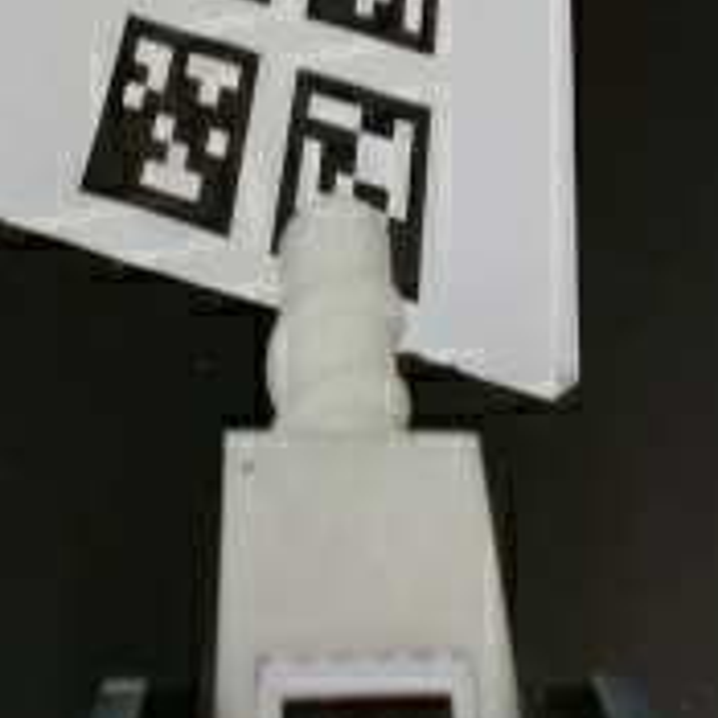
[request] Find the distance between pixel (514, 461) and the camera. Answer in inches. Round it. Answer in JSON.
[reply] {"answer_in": 8}
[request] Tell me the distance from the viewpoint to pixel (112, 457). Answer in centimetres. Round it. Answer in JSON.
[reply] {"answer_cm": 18}
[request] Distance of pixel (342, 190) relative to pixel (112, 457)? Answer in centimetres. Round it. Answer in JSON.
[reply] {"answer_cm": 9}
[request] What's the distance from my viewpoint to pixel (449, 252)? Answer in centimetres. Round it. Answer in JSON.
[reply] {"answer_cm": 21}
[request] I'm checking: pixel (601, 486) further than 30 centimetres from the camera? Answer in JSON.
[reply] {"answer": false}
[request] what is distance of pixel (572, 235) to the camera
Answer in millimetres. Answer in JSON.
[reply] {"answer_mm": 218}
